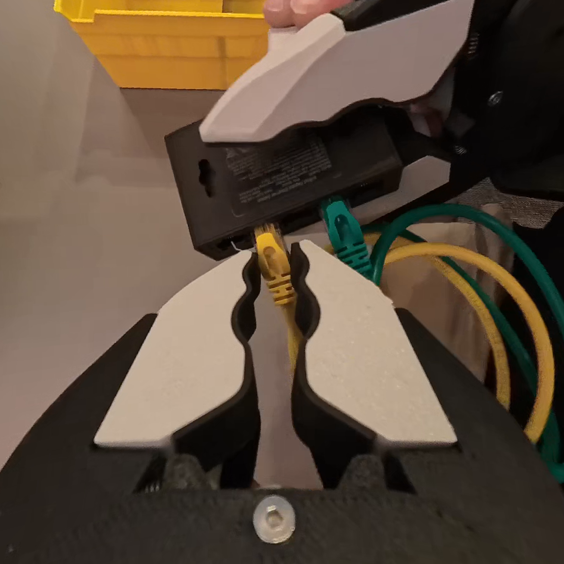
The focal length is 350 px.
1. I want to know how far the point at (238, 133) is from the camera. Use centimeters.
~11.6 centimeters
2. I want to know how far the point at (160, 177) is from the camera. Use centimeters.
~38.0 centimeters
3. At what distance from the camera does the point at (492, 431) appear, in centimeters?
~6.5 centimeters
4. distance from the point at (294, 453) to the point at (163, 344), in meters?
~0.280 meters
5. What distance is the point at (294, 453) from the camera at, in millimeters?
~321 millimeters
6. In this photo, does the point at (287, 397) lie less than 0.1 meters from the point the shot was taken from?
no
